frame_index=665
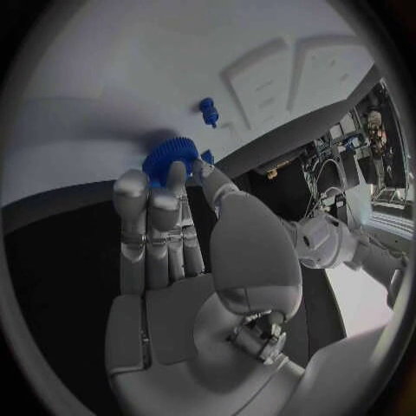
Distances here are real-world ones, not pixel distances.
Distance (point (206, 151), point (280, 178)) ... 2882 mm
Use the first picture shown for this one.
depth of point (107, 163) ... 96 mm
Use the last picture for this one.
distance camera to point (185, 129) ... 111 mm
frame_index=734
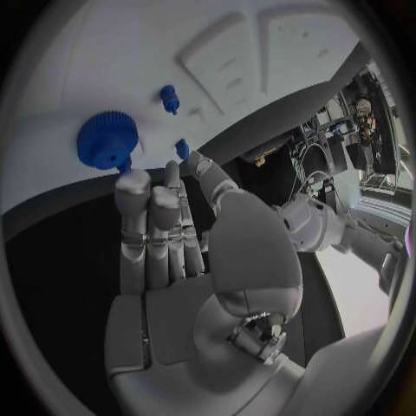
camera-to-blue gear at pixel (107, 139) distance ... 70 mm
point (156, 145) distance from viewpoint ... 155 mm
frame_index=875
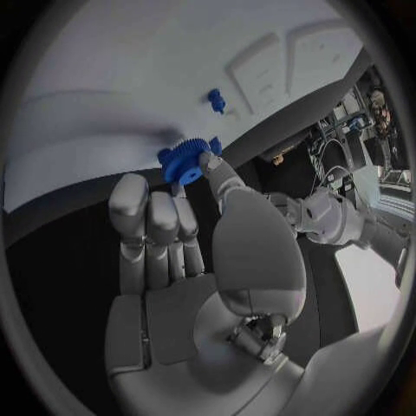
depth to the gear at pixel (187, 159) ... 122 mm
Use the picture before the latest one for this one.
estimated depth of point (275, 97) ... 139 mm
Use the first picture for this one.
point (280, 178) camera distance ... 2393 mm
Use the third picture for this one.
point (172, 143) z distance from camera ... 151 mm
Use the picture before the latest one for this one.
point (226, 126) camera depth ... 196 mm
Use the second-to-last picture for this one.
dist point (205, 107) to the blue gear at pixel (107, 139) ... 111 mm
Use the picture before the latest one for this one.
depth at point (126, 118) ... 75 mm
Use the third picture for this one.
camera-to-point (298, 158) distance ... 2058 mm
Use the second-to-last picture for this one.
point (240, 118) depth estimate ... 182 mm
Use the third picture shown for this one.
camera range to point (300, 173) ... 2086 mm
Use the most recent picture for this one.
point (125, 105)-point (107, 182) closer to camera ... point (125, 105)
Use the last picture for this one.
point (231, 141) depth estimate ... 244 mm
